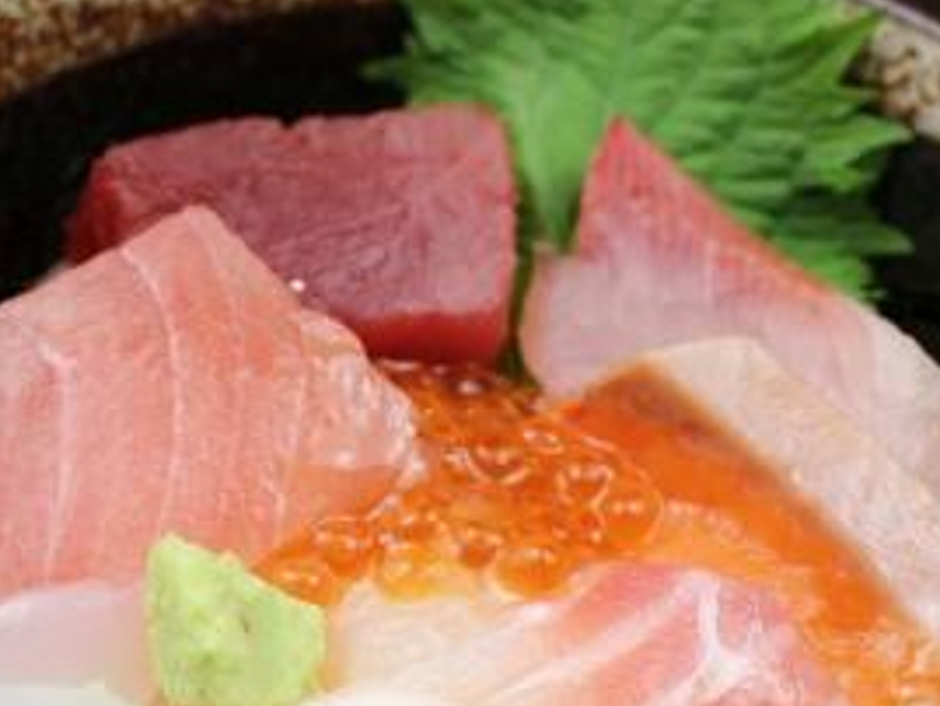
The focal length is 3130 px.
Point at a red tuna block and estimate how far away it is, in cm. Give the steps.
Pixel: (344, 214)
Edges: (96, 166), (515, 253)
Size in the image = sqrt((515 - 96)**2 + (253 - 166)**2) = 428 px
Actual size ~ 4.9 cm
Distance = focal length * actual size / size in the image = 3130 * 4.9 / 428 = 35.8 cm
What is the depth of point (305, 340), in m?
0.34
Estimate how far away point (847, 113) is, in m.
0.37
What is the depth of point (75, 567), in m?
0.32
